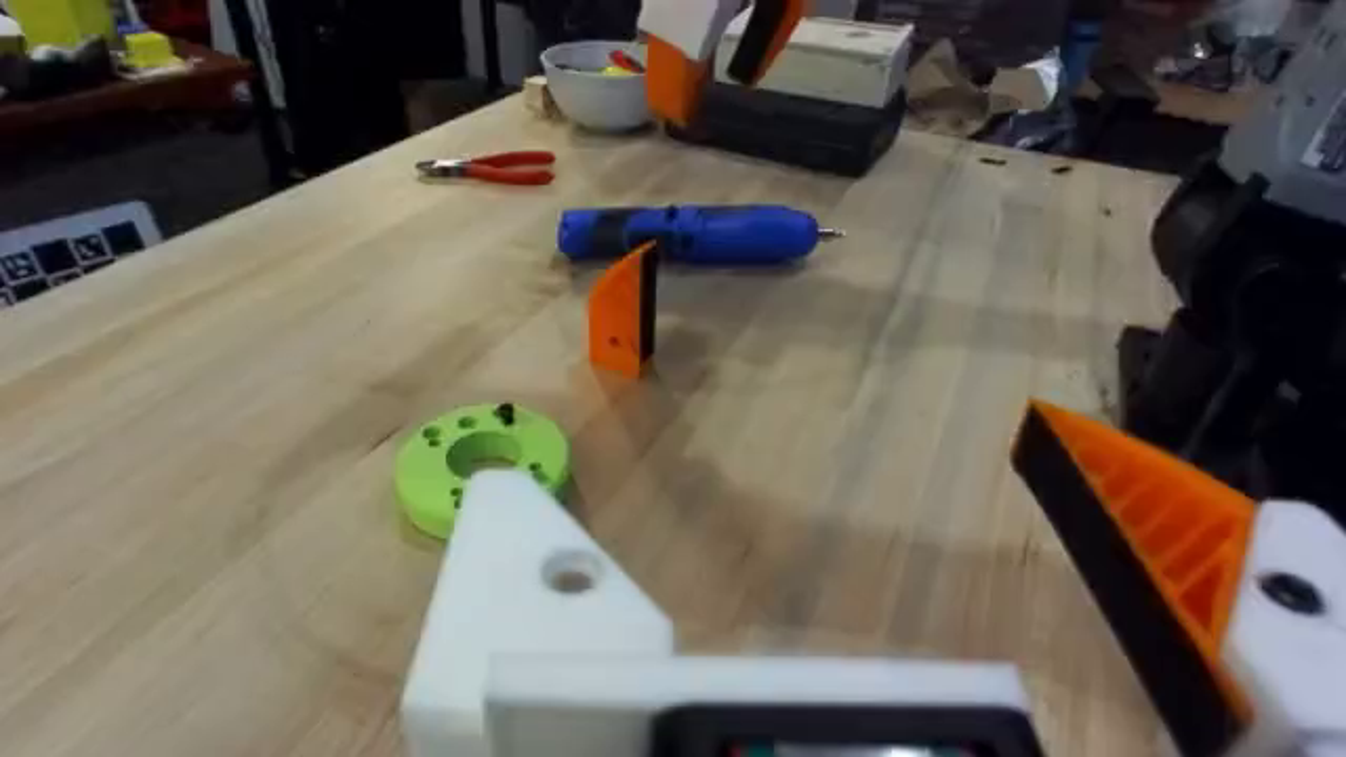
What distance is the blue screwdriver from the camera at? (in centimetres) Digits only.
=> 59.0
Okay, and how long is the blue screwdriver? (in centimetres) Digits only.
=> 24.1
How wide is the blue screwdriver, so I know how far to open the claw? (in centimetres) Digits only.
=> 4.4
